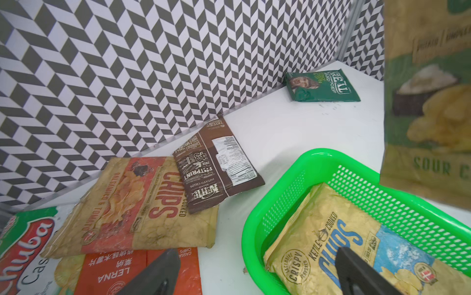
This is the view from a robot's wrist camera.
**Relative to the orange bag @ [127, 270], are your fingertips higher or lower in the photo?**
higher

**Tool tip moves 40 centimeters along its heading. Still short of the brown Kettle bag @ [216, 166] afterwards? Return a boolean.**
false

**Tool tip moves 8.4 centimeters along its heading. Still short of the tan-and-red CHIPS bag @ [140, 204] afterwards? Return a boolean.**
true

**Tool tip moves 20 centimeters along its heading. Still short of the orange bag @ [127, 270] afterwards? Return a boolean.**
false

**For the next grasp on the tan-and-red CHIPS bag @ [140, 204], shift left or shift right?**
left

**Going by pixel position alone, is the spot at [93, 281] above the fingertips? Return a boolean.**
false

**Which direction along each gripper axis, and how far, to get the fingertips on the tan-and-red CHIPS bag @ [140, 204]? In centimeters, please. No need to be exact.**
left: 21 centimeters, down: 14 centimeters and forward: 19 centimeters

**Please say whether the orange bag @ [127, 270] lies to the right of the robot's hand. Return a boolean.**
false

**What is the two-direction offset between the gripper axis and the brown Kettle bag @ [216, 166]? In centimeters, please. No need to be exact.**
left: 7 centimeters and down: 10 centimeters

